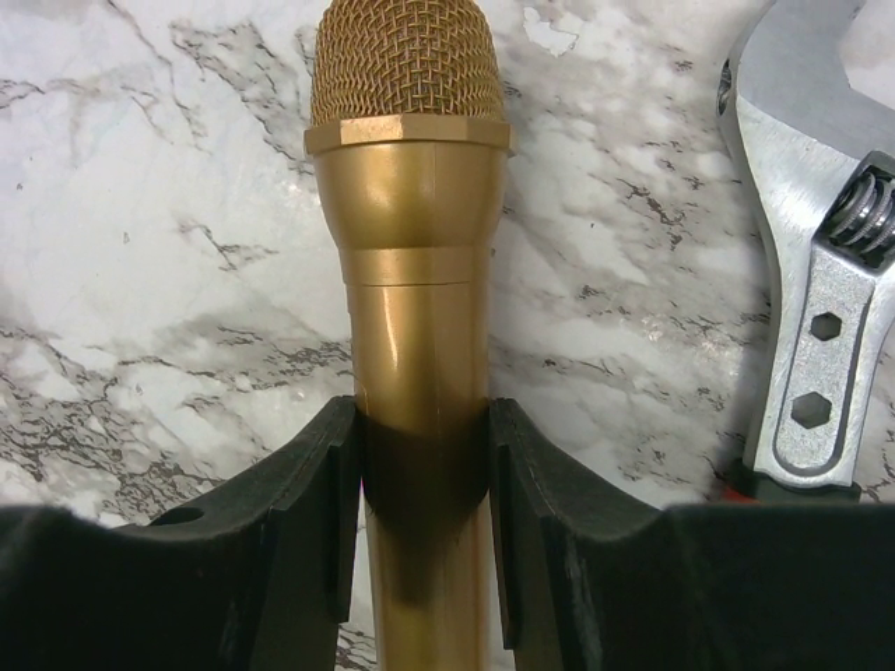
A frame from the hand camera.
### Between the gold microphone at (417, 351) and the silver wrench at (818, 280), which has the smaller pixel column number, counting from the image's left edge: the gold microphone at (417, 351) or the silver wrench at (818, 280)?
the gold microphone

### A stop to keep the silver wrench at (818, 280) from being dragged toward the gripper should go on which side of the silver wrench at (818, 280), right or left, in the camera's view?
left

